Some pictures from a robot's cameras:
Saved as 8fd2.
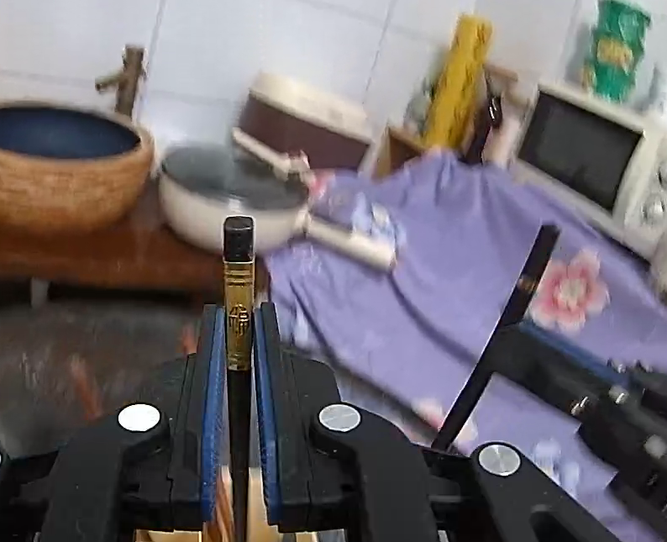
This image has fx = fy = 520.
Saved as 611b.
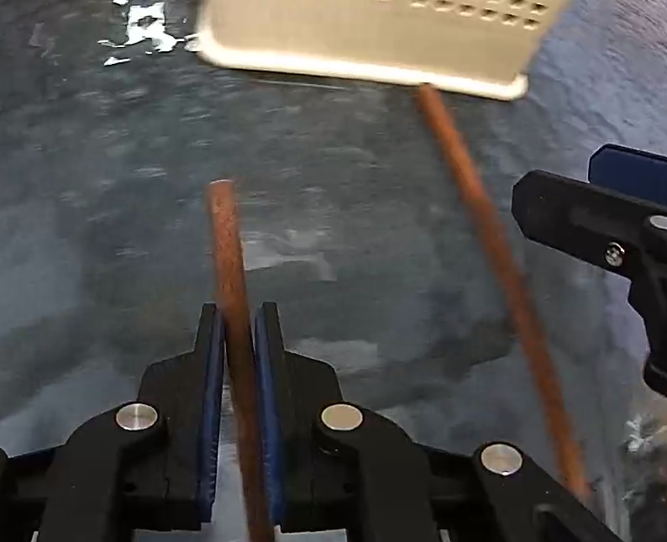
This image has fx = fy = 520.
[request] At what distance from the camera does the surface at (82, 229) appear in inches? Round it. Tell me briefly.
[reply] 5 in, roughly.
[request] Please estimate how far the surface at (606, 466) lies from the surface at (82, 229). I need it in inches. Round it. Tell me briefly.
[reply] Approximately 7 in.
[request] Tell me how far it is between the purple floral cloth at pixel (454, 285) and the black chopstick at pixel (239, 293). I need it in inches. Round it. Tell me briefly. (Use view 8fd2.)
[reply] approx 36 in
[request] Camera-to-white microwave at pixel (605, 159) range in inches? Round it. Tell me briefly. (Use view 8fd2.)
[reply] Looks like 38 in.
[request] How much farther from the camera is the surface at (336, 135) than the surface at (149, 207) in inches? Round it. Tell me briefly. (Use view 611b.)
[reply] It's 1 in deeper.
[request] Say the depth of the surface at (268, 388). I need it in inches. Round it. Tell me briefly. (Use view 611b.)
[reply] It's roughly 4 in from the lens.
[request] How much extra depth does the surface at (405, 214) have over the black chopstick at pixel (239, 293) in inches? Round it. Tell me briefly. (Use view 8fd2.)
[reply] Looks like 39 in.
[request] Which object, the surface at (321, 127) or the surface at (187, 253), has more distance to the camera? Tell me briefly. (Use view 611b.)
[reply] That would be the surface at (321, 127).
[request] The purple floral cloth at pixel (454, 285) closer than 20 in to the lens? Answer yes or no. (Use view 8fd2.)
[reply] no
